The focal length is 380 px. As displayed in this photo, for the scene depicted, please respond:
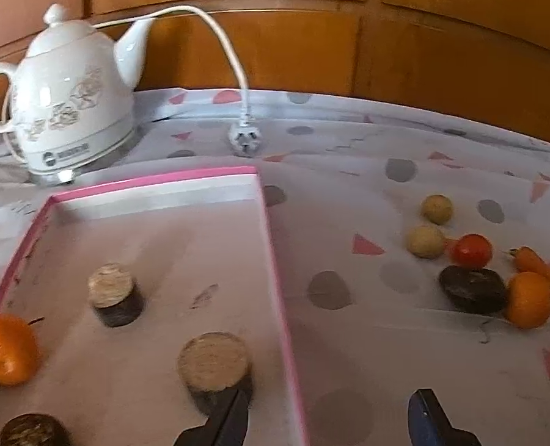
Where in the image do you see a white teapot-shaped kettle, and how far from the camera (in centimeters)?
[67,110], 33.4 centimeters

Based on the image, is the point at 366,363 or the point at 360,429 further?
the point at 366,363

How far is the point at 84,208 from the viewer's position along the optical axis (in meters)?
0.30

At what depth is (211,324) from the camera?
0.691ft

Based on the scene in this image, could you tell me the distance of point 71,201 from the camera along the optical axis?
0.964ft

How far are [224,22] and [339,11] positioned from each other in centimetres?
14.4

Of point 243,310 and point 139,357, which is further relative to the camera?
point 243,310

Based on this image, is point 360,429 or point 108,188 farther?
point 108,188

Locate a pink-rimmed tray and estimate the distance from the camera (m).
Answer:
(238,301), 0.225 m

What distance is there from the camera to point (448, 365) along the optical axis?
0.19 metres

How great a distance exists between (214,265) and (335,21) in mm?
355

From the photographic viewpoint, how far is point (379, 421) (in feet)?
0.53

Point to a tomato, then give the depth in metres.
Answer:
[472, 250], 0.251 metres

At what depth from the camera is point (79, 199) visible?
0.966 feet

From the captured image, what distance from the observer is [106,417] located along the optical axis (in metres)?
0.16

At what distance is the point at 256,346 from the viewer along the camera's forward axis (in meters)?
0.20

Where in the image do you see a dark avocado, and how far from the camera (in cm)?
(472, 290), 21.0 cm

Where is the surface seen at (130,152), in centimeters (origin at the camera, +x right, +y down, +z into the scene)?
(-16.9, -8.8, 41.2)

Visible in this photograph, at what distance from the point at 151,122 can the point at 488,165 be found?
0.43 m

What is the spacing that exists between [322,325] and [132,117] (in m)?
0.35

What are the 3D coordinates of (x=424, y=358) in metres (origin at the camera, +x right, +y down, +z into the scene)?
(0.086, 0.077, 0.193)

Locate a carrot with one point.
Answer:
(538, 263)
